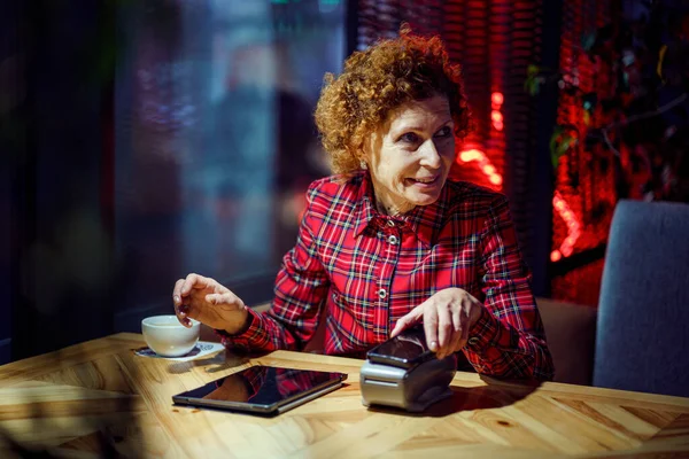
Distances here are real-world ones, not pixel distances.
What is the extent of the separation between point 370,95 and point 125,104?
1.78m

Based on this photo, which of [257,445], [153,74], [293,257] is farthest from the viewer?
[153,74]

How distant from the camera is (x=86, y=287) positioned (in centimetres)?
224

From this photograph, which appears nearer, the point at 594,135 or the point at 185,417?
the point at 185,417

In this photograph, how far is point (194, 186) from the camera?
401cm

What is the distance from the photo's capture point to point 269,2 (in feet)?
13.8

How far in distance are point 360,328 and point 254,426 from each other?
0.69 meters

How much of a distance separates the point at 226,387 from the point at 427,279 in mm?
604

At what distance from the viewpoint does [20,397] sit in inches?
49.7

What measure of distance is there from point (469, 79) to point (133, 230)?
1731mm

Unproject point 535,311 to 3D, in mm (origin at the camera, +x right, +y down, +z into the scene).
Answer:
(395, 170, 1616)

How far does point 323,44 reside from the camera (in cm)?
451

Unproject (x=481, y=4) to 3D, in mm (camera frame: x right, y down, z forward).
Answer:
(648, -1066, 3691)

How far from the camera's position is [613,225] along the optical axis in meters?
1.96

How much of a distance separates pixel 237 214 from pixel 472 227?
288 centimetres

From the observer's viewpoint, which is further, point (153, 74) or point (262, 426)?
point (153, 74)

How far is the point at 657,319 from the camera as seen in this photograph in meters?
1.91

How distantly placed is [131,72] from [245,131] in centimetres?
113

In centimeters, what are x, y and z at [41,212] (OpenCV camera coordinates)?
(-80, -4, 207)

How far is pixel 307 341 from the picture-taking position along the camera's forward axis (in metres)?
1.89

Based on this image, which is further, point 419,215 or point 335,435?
point 419,215

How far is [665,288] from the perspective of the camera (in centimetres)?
189

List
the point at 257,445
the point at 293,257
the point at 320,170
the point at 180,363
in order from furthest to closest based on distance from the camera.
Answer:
1. the point at 320,170
2. the point at 293,257
3. the point at 180,363
4. the point at 257,445
